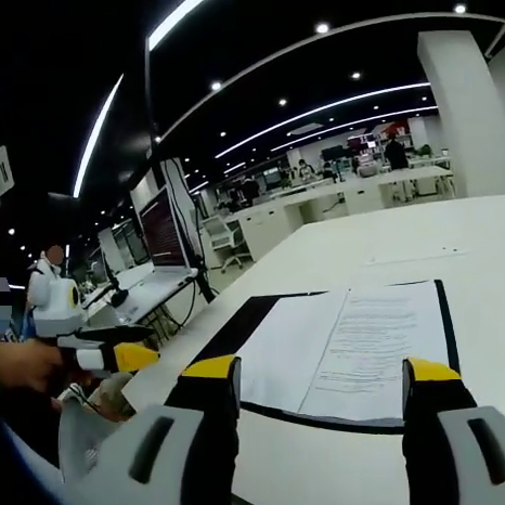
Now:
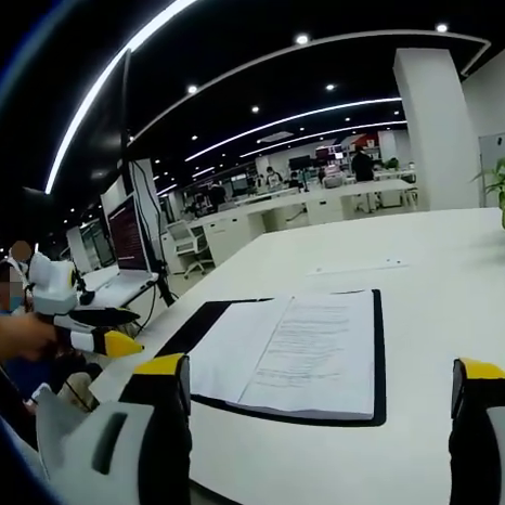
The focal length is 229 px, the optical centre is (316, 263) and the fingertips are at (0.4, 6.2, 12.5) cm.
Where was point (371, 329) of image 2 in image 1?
[440, 324]
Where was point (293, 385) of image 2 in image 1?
[362, 390]
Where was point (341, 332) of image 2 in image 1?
[409, 327]
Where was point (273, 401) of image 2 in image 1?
[341, 409]
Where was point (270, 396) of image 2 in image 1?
[336, 403]
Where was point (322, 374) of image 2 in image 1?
[394, 376]
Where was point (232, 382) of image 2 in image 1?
[289, 387]
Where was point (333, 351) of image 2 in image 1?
[403, 350]
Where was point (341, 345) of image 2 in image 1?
[411, 342]
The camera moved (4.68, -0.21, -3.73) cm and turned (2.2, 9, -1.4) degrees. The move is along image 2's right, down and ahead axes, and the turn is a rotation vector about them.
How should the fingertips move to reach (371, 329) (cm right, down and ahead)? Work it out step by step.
Match in image 1: (440, 324)
Lens distortion: too large to triangulate
Depth ≈ 36.8 cm
Right of the camera ≈ 9.1 cm
Down from the camera ≈ 11.2 cm
Offset = (right, down, depth) - fingertips = (9.1, 11.2, 36.8) - (0.4, 6.2, 12.5) = (8.7, 5.0, 24.3) cm
Would closing now pinch that exact spot? no
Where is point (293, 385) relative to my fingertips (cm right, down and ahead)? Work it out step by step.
Match in image 1: (362, 390)
Lens distortion: too large to triangulate
Depth ≈ 28.9 cm
Right of the camera ≈ -3.4 cm
Down from the camera ≈ 17.1 cm
Offset = (right, down, depth) - fingertips = (-3.4, 17.1, 28.9) - (0.4, 6.2, 12.5) = (-3.8, 10.9, 16.4) cm
Would closing now pinch that exact spot? no
